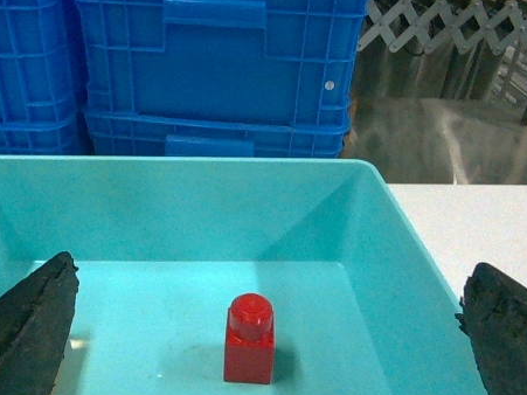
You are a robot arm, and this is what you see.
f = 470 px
Q1. The red block: how long? Answer in a sentence.
A1. I make the red block about 0.058 m.

Q2. Would the red block go between two walls 0.05 m apart? Return a boolean.
A2. True

Q3. what is distance of the blue box near <118, 134> to the camera
Tell me briefly.
A3. About 0.553 m.

